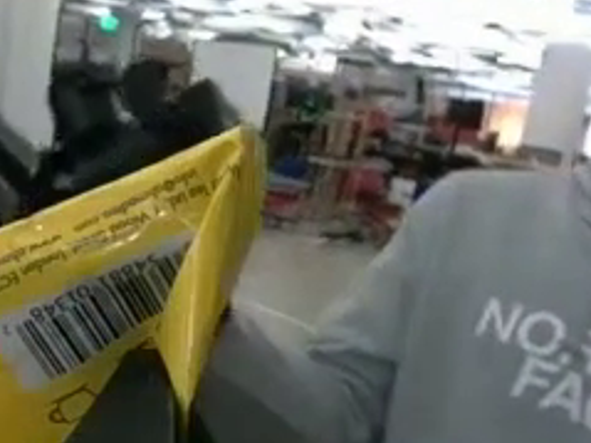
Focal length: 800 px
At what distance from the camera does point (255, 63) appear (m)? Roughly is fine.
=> 5.4
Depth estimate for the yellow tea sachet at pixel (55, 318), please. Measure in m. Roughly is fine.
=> 0.1
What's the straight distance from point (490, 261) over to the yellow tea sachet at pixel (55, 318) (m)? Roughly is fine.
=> 0.7
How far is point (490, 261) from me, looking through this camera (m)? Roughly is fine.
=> 0.7
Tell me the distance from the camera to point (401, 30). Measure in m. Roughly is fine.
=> 5.6
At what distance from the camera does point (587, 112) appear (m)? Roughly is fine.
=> 5.4
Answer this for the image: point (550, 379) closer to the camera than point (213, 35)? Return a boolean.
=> True
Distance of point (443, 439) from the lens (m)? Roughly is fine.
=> 0.7
